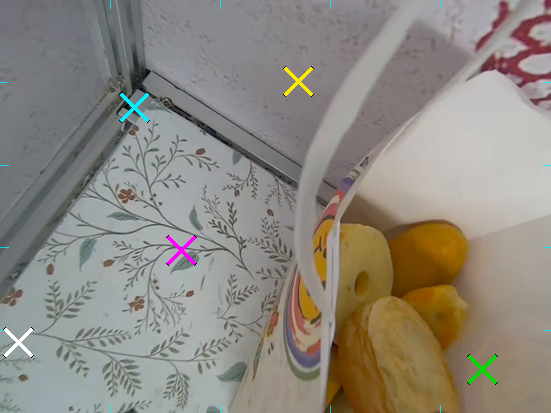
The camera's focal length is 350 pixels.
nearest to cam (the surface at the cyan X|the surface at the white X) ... surface at the white X
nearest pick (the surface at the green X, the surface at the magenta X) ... surface at the green X
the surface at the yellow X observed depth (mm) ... 357
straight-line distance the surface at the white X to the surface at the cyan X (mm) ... 255
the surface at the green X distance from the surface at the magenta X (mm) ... 287
